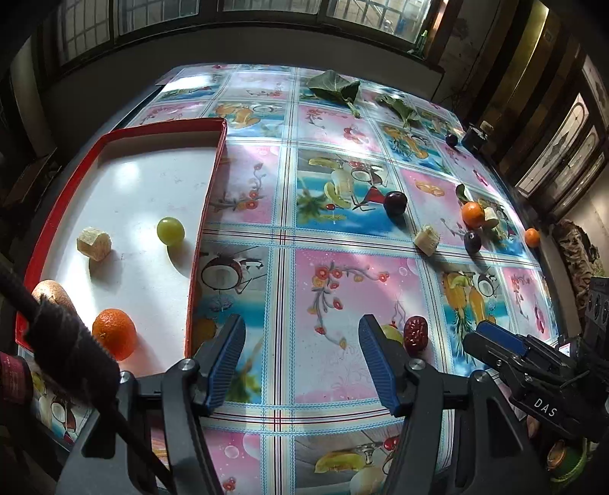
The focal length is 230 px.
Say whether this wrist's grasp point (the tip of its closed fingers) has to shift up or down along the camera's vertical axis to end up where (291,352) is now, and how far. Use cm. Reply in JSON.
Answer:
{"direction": "down", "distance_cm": 3.4}

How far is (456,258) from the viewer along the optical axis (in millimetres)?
234

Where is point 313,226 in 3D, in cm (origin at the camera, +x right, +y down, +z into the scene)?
(1.1, -3.0, 22.1)

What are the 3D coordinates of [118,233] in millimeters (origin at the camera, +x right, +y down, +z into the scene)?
(-181, -23, 178)

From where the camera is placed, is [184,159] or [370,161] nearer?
[184,159]

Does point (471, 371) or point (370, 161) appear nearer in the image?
point (471, 371)

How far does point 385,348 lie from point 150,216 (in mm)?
226

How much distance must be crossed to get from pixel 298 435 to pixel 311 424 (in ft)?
0.039

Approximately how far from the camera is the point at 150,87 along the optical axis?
0.361 m

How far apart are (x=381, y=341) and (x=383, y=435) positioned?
10.8 centimetres

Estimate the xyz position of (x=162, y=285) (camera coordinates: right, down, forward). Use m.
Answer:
(-0.112, 0.023, 0.164)

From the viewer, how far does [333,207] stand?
0.236 metres

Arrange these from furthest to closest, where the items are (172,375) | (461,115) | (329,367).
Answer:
(461,115), (329,367), (172,375)

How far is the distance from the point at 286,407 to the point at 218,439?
0.180 feet

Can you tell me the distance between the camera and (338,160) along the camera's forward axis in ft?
0.920

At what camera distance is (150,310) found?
0.152m

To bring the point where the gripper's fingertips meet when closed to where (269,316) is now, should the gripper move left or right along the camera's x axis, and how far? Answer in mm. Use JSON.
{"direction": "left", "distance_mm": 24}

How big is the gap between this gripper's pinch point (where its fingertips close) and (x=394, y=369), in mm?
67

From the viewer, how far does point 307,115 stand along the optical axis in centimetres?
33.6

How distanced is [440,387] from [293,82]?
553 millimetres

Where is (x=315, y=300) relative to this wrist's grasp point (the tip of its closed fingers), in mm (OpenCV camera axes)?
(11, -1, 53)

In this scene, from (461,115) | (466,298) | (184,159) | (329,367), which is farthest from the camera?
(461,115)

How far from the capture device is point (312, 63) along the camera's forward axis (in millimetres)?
939

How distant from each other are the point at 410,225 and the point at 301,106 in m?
0.284

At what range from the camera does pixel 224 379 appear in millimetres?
80

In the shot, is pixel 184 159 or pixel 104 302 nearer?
pixel 104 302

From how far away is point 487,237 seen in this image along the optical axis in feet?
0.877
